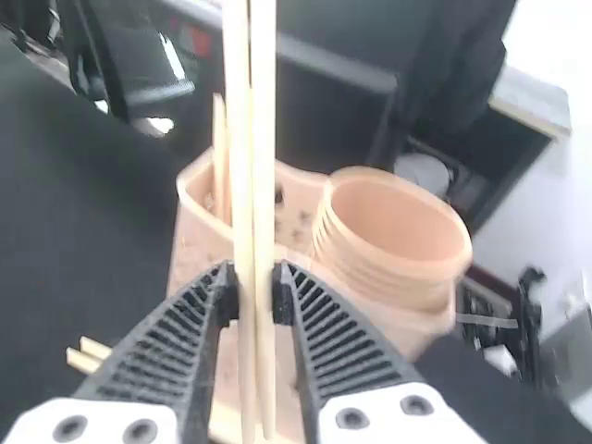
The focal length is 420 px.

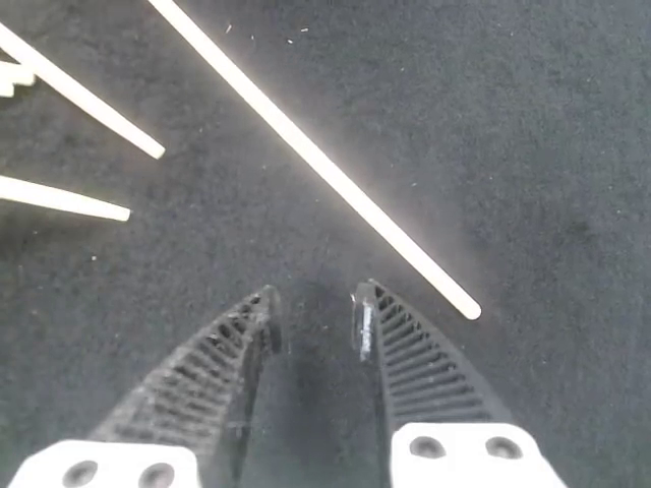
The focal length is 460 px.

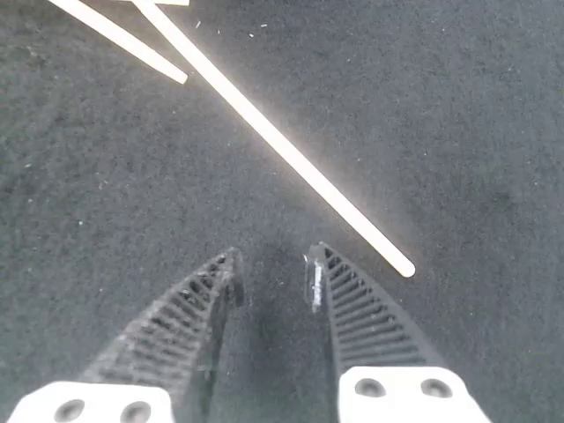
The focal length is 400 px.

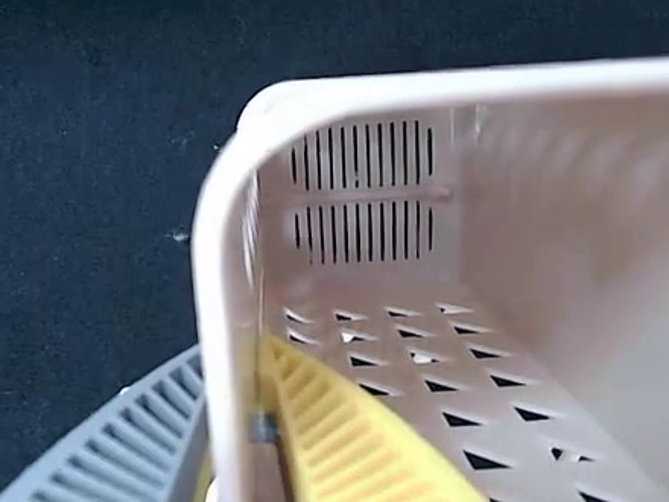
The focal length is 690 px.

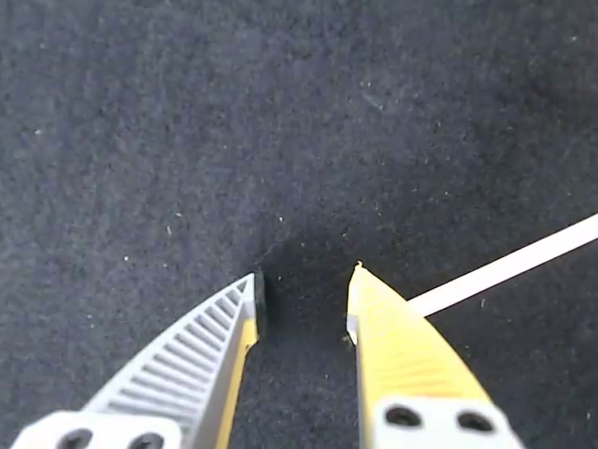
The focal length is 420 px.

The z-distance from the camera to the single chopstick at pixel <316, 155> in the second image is 0.16 m.
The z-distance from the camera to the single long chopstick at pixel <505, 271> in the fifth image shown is 0.12 m.
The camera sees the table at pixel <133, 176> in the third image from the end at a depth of 0.15 m.
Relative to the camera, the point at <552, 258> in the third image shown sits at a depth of 0.17 m.
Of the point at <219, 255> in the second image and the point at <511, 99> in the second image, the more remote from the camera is the point at <511, 99> in the second image.
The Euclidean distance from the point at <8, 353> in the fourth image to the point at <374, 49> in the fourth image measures 0.20 m.
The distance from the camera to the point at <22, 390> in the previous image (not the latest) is 0.29 m.
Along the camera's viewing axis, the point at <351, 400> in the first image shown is 0.08 m out.
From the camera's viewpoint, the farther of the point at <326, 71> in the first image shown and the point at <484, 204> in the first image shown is the point at <484, 204> in the first image shown.
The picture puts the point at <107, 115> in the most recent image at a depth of 0.11 m.
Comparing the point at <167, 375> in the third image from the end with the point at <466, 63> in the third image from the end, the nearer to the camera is the point at <167, 375> in the third image from the end.
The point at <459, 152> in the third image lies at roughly 0.17 m from the camera.
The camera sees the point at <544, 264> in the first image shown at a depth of 1.54 m.
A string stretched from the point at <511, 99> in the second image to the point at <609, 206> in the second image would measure 0.06 m.
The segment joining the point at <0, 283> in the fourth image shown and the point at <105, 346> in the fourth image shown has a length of 0.05 m.
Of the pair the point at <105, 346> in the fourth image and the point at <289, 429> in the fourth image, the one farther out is the point at <105, 346> in the fourth image.
